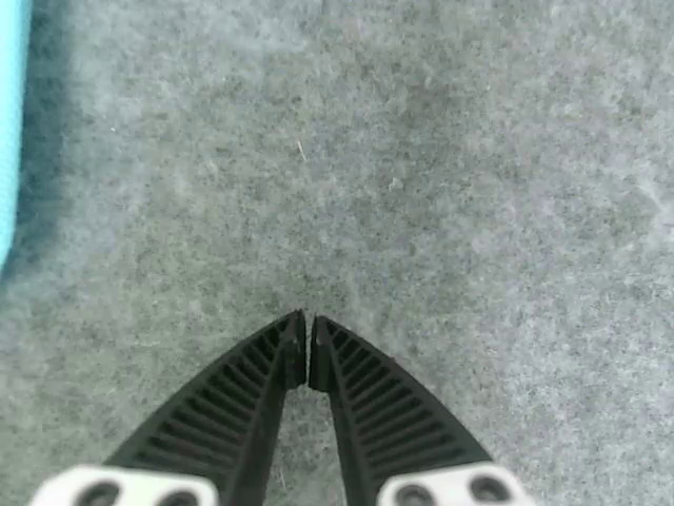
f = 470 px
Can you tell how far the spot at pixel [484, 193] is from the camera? ~0.144 m
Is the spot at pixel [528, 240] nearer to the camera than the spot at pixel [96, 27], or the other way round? The spot at pixel [96, 27]
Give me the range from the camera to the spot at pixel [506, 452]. ~0.142 m
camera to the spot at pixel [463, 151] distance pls ~0.143 m
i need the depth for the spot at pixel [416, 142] ~0.140 m
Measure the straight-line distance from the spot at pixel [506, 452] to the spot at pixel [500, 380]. ~0.021 m
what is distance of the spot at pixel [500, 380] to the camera ~0.142 m
